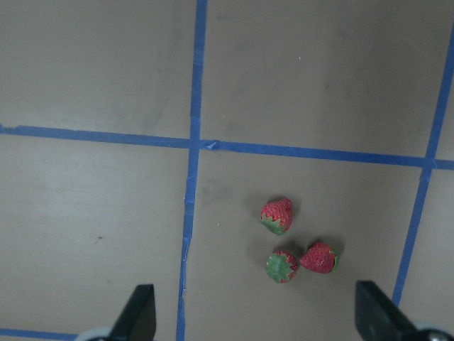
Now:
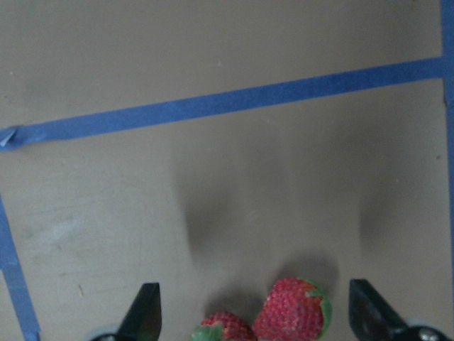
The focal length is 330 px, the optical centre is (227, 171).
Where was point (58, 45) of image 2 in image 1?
[248, 109]
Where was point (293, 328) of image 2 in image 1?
[320, 264]
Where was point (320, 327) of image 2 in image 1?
[332, 267]
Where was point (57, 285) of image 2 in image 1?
[208, 218]
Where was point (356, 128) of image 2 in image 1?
[374, 180]
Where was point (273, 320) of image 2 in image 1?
[311, 258]
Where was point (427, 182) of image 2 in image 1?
[400, 215]
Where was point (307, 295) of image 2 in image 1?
[330, 252]
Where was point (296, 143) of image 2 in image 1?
[343, 180]
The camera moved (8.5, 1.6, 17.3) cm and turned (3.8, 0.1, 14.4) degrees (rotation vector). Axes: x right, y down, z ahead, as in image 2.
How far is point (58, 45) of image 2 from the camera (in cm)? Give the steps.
Same point in image 1: (248, 109)
Lens distortion: small
With the camera's turn undone = (248, 109) rotated by (-3.8, -0.1, -14.4) degrees = (234, 128)
Parallax in x = 234 - 58 = 176 px
Pixels from centre = 234 - 227 = 7 px
Depth = (focal length * move right - pixels from centre * move ahead) / parallax = (330 * 8.5 - 7 * 17.3) / 176 = (2805 - 121.1) / 176 = 2683.9 / 176 = 15.2 cm
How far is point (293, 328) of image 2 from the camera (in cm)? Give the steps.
Same point in image 1: (320, 264)
Lens distortion: small
With the camera's turn undone = (320, 264) rotated by (-3.8, -0.1, -14.4) degrees = (344, 261)
Parallax in y = 261 - 328 = -67 px
Pixels from centre = 261 - 171 = 90 px
Depth = (focal length * move down - pixels from centre * move ahead) / parallax = (330 * 1.6 - 90 * 17.3) / (-67) = (528 - 1557) / (-67) = -1029 / (-67) = 15.4 cm
